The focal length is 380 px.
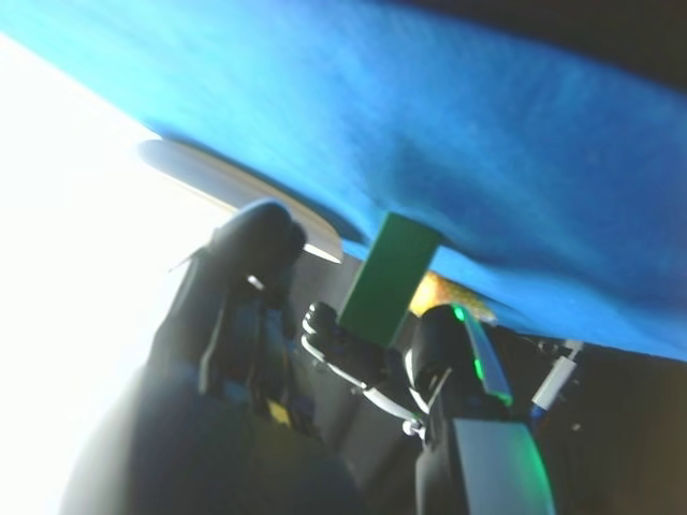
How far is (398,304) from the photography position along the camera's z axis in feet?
0.480

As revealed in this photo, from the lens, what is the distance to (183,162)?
205 mm

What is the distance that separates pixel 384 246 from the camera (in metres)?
0.149

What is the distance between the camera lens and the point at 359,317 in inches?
5.88

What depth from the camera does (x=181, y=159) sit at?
0.206m
